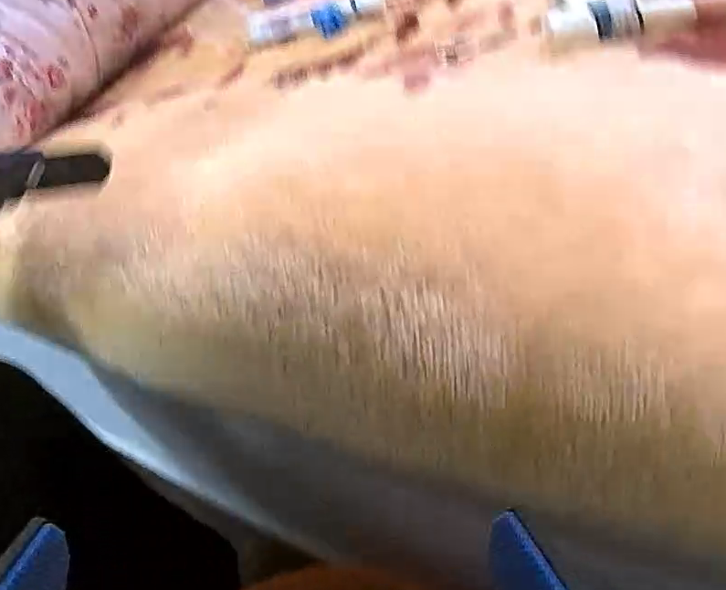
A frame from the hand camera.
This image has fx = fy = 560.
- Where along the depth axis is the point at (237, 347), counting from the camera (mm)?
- 187 mm
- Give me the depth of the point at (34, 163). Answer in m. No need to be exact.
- 0.17 m
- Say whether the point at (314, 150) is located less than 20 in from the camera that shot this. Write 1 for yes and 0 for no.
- 1
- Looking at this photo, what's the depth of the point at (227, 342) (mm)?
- 190 mm
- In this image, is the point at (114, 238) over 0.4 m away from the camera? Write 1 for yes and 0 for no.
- 0
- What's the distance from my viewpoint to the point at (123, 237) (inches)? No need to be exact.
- 9 in
